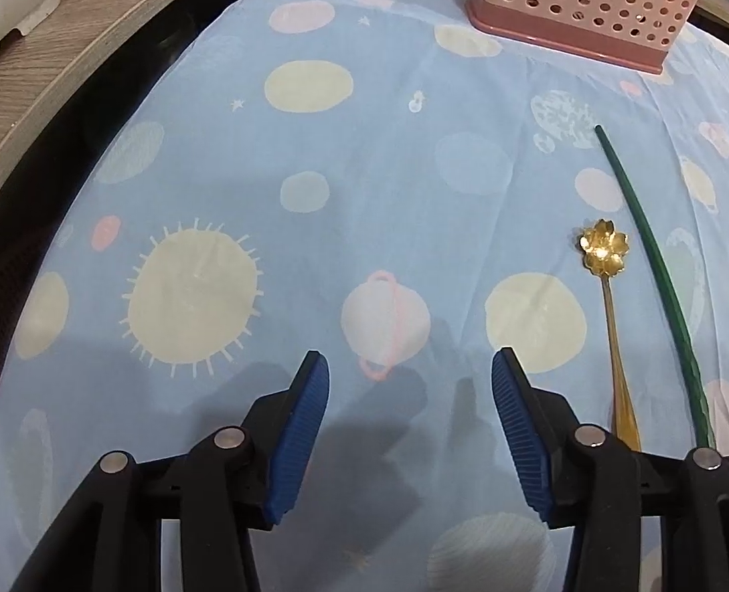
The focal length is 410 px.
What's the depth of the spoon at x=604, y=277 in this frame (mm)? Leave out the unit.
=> 170
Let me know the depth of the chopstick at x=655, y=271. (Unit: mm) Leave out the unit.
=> 170
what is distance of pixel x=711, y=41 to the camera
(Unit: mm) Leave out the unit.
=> 304
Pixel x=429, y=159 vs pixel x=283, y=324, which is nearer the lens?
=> pixel x=283, y=324
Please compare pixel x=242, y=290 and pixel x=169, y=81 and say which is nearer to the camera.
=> pixel x=242, y=290
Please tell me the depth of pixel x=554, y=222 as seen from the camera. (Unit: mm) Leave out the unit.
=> 181
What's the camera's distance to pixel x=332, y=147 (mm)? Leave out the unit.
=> 197
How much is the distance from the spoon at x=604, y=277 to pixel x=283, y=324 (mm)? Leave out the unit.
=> 145
